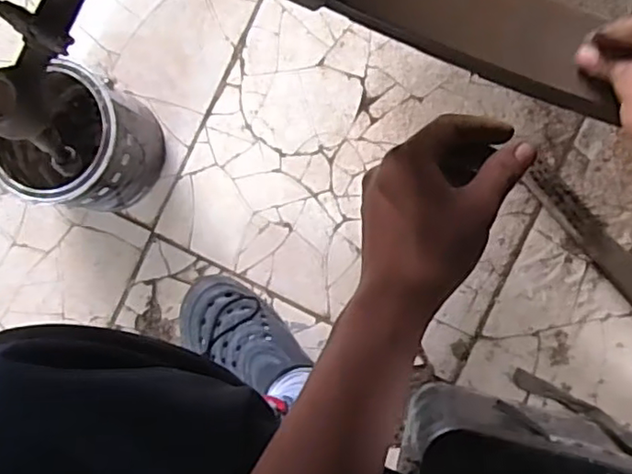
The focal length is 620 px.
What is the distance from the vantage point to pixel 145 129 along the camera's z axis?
29.15 inches

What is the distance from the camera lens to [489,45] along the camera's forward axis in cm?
46.6

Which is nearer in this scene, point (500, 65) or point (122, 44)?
point (500, 65)

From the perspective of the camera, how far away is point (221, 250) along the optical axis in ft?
2.48

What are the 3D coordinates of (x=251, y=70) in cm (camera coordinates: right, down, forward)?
(-8.0, -20.5, 76.2)

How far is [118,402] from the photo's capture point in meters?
0.30

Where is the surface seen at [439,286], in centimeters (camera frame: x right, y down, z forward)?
(6.7, 2.7, 34.0)

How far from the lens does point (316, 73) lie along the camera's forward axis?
74.7cm

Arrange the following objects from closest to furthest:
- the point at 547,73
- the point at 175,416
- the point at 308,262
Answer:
the point at 175,416 < the point at 547,73 < the point at 308,262

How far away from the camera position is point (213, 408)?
0.33 meters

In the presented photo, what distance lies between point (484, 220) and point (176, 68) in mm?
531

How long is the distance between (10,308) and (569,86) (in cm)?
69.4

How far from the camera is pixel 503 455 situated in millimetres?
498

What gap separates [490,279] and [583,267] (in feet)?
0.34

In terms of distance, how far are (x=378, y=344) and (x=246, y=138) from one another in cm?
49.0

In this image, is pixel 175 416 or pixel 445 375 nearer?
pixel 175 416

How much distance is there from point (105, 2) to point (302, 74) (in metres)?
0.25

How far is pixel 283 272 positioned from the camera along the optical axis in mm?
755

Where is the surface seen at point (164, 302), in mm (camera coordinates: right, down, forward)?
(-188, 82, 765)

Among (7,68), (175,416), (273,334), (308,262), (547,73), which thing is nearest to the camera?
(175,416)

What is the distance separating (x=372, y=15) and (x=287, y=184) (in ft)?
1.08

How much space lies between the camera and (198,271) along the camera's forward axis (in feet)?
2.49

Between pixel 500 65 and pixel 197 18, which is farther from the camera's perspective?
pixel 197 18
